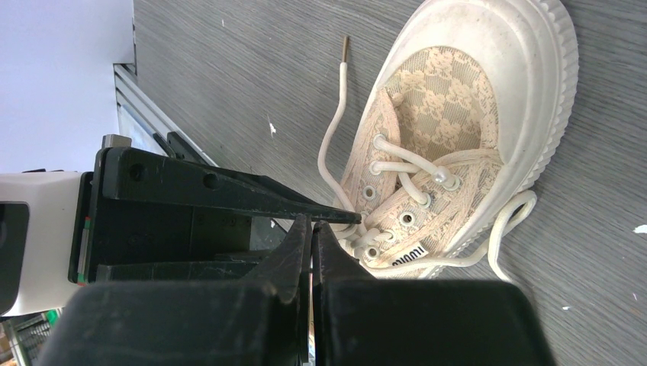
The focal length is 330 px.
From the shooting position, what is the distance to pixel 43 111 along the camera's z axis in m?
0.531

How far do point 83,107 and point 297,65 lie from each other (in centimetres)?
48.9

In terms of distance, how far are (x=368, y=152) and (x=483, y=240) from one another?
96 mm

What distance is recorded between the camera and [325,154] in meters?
0.276

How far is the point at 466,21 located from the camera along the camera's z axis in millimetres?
138

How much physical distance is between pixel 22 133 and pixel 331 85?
55.8 cm

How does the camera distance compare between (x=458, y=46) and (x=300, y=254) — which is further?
(x=458, y=46)

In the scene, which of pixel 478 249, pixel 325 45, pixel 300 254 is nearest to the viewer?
pixel 300 254

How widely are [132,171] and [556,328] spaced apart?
24.8cm

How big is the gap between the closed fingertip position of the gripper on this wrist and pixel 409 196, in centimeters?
6.1

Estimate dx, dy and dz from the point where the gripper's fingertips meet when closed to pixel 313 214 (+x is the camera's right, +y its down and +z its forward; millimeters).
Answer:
(0, -4, 21)

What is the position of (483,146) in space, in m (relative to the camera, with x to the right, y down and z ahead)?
(0.077, -0.019, 0.154)

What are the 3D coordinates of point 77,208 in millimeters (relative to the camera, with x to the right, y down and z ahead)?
(-107, 9, 144)

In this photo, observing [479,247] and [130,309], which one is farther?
[479,247]

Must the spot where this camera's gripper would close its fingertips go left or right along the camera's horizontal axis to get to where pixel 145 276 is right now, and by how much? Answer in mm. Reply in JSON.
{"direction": "left", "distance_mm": 74}

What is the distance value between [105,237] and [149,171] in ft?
0.110

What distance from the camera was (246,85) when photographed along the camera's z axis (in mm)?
336

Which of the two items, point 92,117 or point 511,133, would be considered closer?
point 511,133

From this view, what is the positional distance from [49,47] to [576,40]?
2.082ft

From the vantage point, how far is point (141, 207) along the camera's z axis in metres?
0.152

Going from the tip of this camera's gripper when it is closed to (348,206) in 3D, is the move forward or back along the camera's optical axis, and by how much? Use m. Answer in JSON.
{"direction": "forward", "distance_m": 0.054}

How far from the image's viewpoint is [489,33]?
0.440 feet

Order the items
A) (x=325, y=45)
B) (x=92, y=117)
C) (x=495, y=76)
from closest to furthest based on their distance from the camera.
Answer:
1. (x=495, y=76)
2. (x=325, y=45)
3. (x=92, y=117)

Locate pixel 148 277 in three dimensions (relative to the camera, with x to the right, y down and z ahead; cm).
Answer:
(-7.5, 4.0, 14.5)

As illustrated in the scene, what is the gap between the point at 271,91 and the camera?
313mm

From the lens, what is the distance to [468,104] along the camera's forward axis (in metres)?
0.160

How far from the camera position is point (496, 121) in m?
0.145
